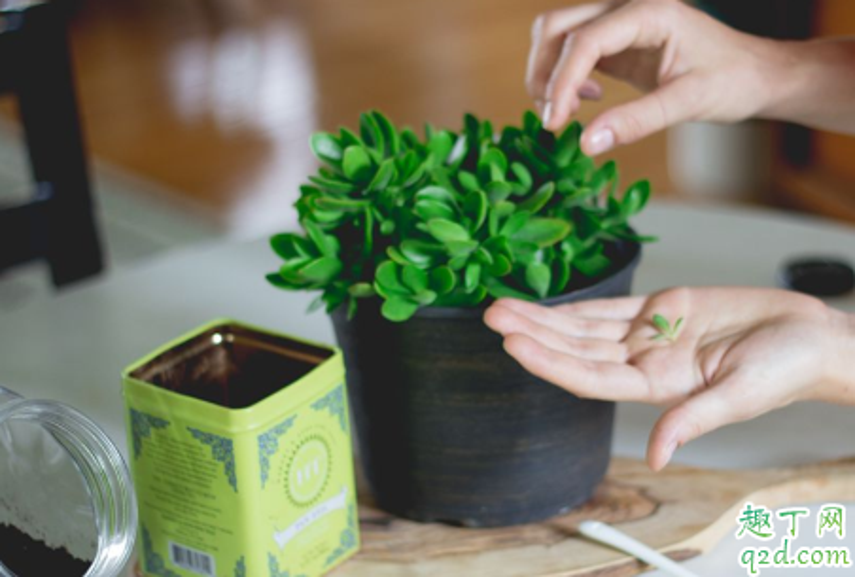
width of the black ceramic pot ... 16.3 cm
the green leaf at (543,231) depth from viewpoint ... 89.8 cm
breadth of the green leaf at (543,231) ... 1.4 cm
the potted plant at (434,301) width across ... 18.2 cm
